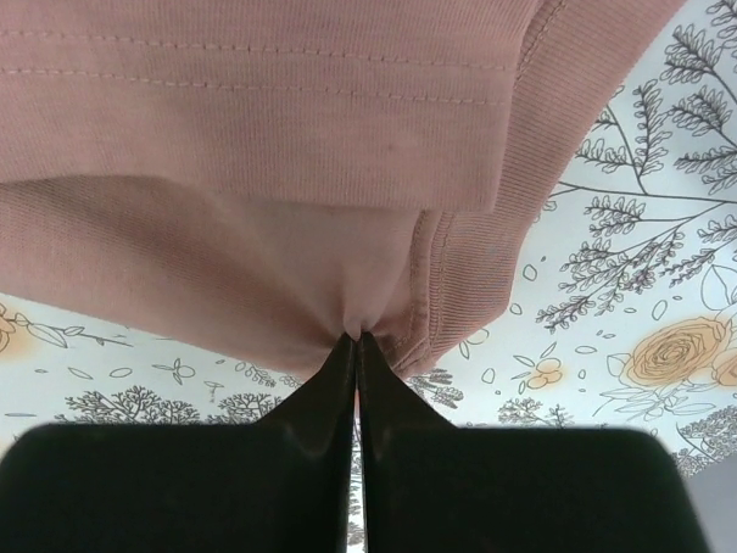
Prompt: Find out if the spot at pixel column 132, row 274 is farther than 60 mm from the camera
Response: yep

Prompt: What's the z-distance of the spot at pixel column 525, row 151 from the camera? Answer in mm.
Response: 114

Prompt: Which object lies further away from the lens, the spot at pixel column 627, row 413 or the spot at pixel column 33, row 214?
Response: spot at pixel column 627, row 413

Prompt: Camera distance of the spot at pixel column 468, row 398? Answer in mm.
Response: 186

